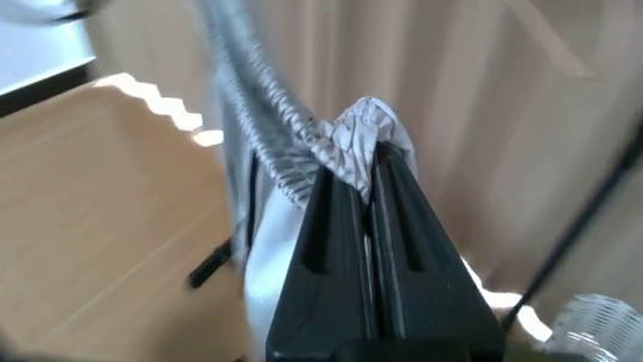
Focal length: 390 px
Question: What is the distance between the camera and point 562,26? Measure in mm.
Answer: 568

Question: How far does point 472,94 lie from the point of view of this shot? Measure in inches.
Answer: 28.0

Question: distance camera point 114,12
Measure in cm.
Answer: 111.0

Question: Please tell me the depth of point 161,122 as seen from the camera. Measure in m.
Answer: 1.442

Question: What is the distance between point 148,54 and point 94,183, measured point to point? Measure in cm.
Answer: 46.4

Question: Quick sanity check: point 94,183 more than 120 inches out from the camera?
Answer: No.

